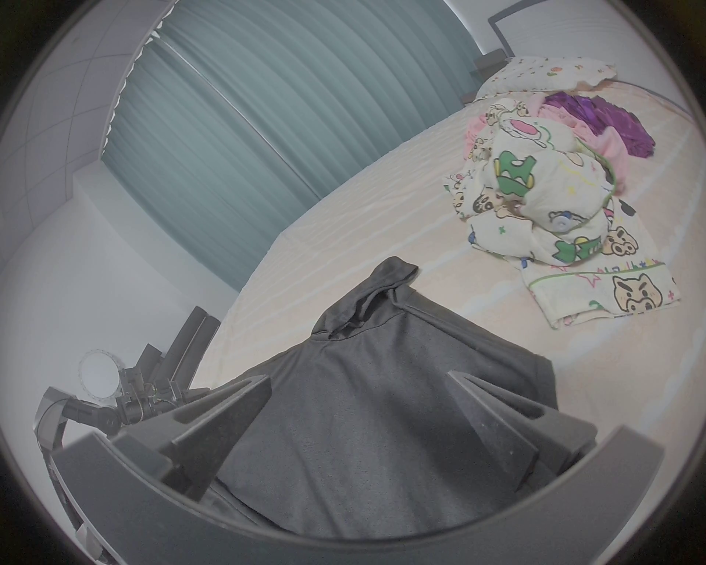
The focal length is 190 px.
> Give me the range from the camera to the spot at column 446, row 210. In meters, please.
Its depth is about 0.271 m.
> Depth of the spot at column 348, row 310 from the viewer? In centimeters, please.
22.1 cm.
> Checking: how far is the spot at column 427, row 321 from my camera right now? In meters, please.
Looks like 0.175 m.
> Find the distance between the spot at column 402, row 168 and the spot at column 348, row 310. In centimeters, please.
approx 55.6 cm
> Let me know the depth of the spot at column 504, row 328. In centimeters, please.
12.7 cm from the camera.
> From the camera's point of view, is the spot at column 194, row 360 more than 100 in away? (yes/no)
no
